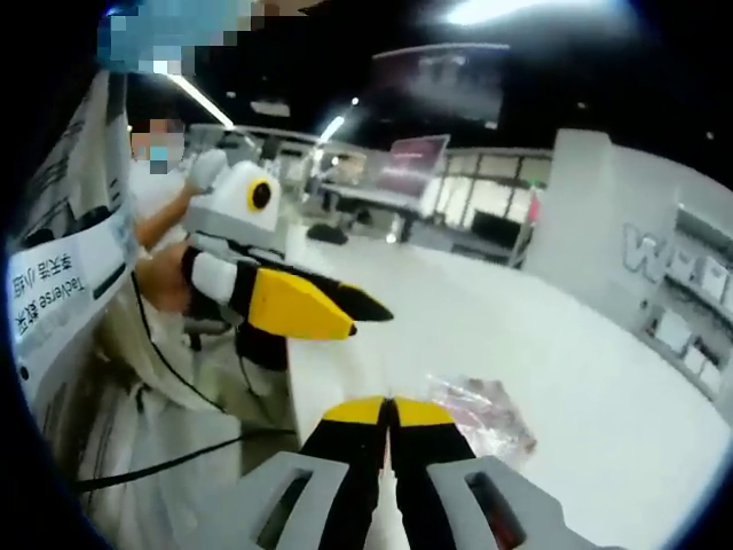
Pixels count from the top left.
the bag located at column 487, row 411 camera range = 0.13 m
sensor-to-surface at column 464, row 189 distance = 4.25 m
the surface at column 570, row 202 z distance from camera = 2.04 m
the surface at column 470, row 174 camera distance = 4.14 m
distance camera to the surface at column 331, row 395 = 0.15 m
the surface at column 204, row 234 depth (from camera) = 0.14 m
